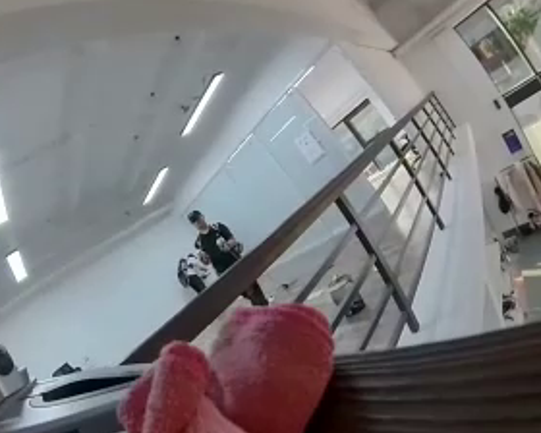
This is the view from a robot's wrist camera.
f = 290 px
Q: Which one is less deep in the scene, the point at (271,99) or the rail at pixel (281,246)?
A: rail at pixel (281,246)
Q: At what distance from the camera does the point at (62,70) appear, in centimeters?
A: 264.6
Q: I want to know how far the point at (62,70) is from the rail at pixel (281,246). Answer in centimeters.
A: 324.8
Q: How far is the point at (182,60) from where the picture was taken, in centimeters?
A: 419.7
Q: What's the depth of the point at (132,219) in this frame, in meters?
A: 5.804
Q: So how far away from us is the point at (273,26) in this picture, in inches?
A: 84.8
